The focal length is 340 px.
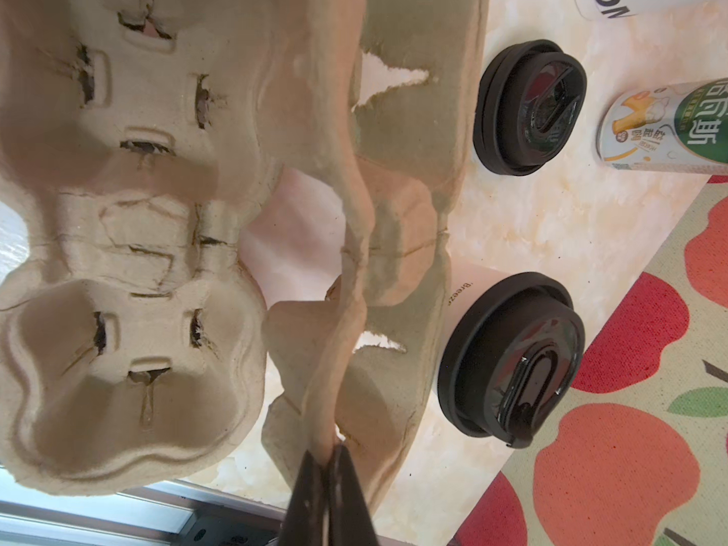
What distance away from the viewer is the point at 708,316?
47.1cm

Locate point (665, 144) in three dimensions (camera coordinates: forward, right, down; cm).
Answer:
(30.3, 23.9, -9.7)

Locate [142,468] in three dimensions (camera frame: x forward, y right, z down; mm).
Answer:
(141, -99, 81)

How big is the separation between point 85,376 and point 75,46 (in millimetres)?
133

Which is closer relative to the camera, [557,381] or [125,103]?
[125,103]

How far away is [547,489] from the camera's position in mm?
478

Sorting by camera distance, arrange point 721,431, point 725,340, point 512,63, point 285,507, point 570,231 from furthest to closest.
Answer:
point 725,340, point 721,431, point 570,231, point 285,507, point 512,63

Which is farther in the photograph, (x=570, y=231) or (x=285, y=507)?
(x=570, y=231)

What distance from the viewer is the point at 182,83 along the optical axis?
0.14 meters

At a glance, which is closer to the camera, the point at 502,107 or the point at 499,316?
the point at 499,316

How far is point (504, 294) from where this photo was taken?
0.18 meters

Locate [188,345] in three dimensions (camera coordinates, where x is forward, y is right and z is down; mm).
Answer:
(167, -91, 35)

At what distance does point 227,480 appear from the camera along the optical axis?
25.6 centimetres

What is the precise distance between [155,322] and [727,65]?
1.996ft

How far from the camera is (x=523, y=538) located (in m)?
0.47

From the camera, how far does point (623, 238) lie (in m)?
0.43

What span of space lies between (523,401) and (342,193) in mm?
156

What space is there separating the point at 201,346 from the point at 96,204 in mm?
84

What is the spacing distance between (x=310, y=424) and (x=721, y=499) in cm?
51.2

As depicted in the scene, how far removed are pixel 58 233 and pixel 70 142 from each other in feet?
0.12

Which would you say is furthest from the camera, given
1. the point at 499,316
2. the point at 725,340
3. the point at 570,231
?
the point at 725,340

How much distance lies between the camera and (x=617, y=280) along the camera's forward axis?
1.475 ft

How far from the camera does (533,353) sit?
179mm
